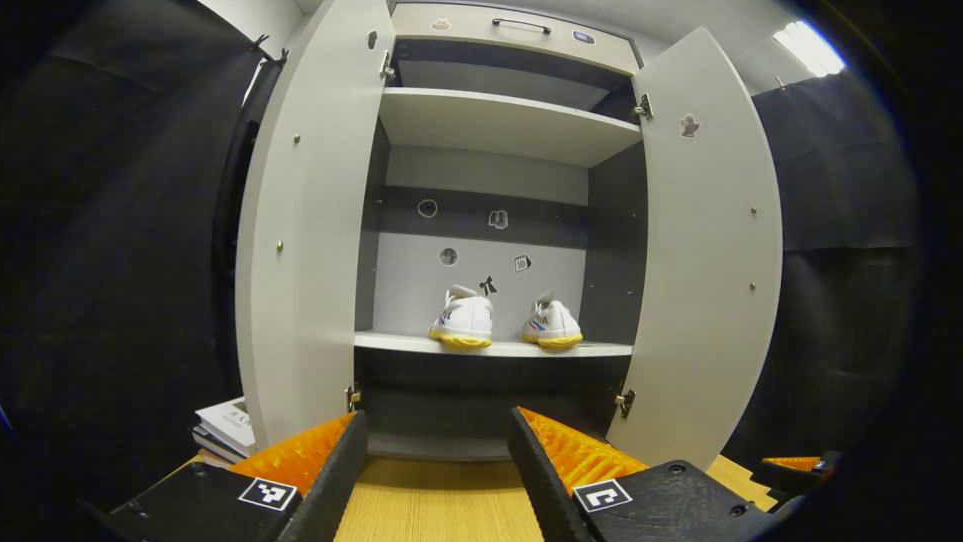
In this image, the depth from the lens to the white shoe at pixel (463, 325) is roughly 365mm.
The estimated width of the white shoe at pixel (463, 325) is 64mm.
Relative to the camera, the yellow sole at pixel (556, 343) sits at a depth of 399mm.
